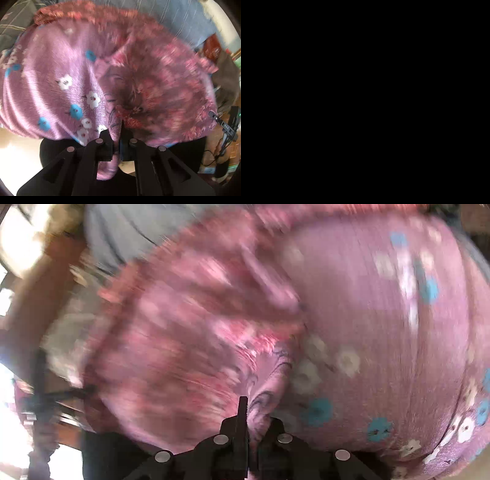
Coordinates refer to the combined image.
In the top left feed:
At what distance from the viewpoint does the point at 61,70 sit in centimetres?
12.7

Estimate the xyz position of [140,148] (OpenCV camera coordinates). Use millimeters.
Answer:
(19, 40, 67)

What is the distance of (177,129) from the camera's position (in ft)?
0.45

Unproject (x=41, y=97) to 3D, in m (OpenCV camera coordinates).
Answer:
(-0.113, -0.003, 0.105)

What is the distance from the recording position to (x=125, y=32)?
0.18m

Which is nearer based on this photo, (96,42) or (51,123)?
(51,123)

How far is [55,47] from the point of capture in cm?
12.8

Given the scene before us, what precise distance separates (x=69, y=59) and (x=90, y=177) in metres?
0.16

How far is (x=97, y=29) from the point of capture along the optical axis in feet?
0.53

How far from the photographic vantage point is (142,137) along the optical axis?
0.13 m

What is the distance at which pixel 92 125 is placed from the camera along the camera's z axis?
0.427ft

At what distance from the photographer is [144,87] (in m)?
0.15

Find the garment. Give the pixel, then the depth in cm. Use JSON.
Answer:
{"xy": [63, 72], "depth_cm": 12.7}

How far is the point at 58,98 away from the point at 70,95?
21 mm

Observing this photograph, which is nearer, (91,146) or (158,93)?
(91,146)

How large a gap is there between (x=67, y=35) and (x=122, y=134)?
0.689ft

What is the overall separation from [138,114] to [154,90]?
5.1 centimetres
